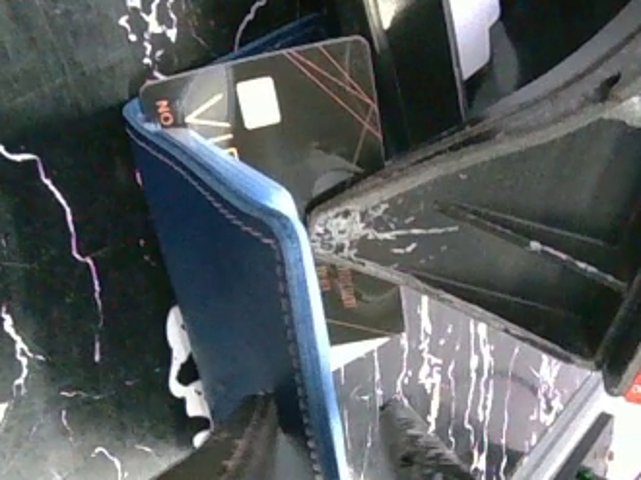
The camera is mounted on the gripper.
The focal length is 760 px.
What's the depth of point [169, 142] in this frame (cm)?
15.9 cm
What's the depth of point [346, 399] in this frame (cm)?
27.5 cm
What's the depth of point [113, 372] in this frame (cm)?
18.3 cm
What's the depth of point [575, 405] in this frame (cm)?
53.8 cm
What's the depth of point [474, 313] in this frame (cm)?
19.2 cm
